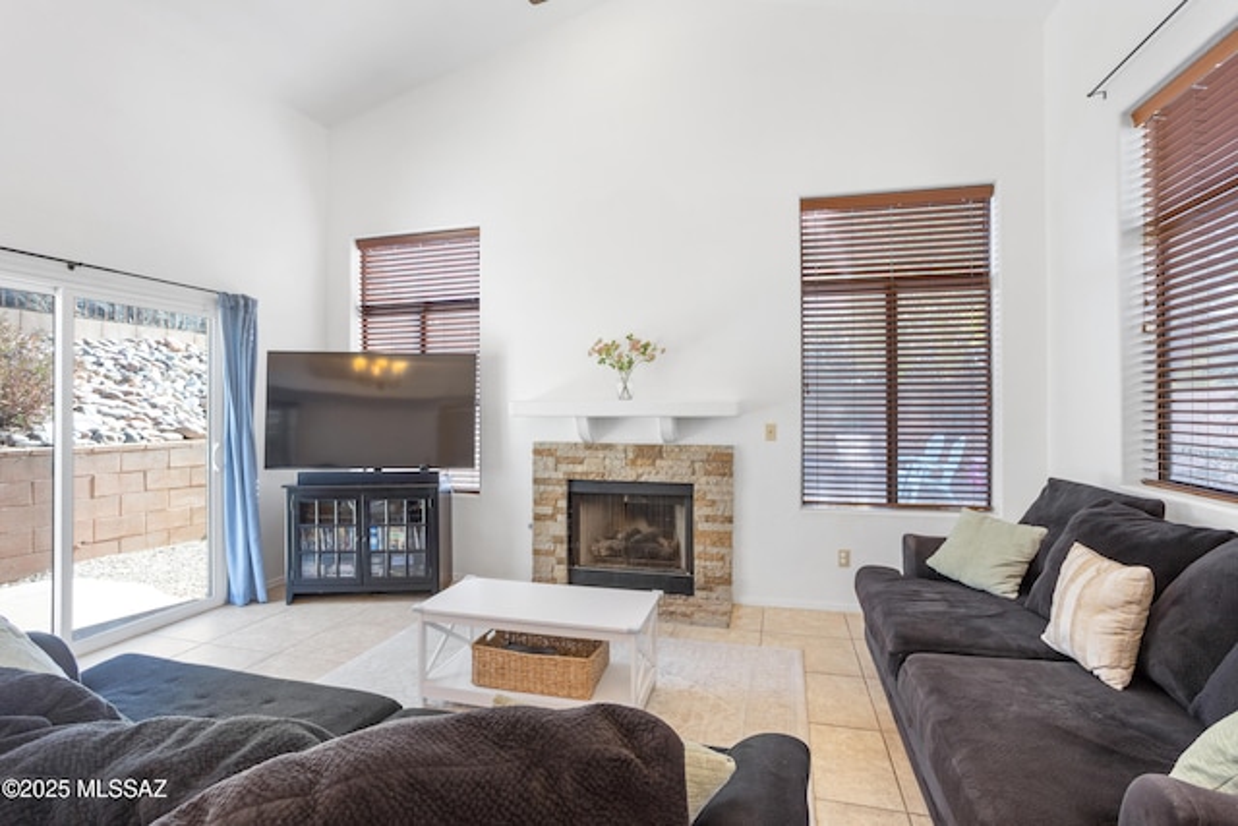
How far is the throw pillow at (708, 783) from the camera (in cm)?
91.0
